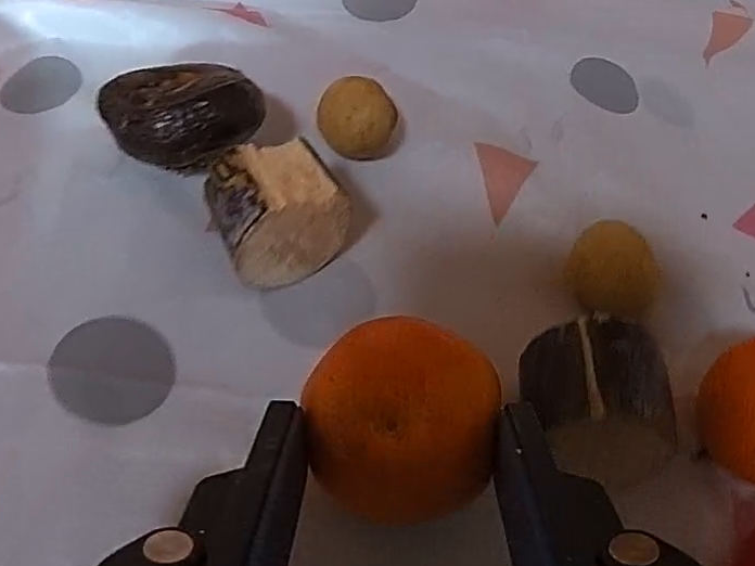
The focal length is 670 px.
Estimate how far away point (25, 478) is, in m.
0.121
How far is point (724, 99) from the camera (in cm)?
26.9
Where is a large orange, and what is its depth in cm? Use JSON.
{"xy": [399, 400], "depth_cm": 11.6}
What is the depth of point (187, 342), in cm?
15.3
